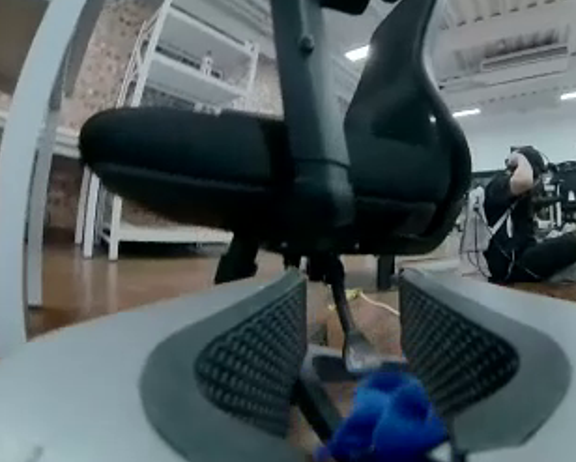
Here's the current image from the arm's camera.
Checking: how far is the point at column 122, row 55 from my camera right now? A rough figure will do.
~215 cm

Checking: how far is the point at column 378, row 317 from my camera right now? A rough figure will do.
~114 cm

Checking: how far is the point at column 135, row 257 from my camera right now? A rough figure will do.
~210 cm

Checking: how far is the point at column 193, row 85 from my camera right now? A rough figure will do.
~229 cm

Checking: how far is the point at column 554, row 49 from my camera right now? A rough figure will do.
~230 cm

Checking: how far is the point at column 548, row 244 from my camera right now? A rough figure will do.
~114 cm

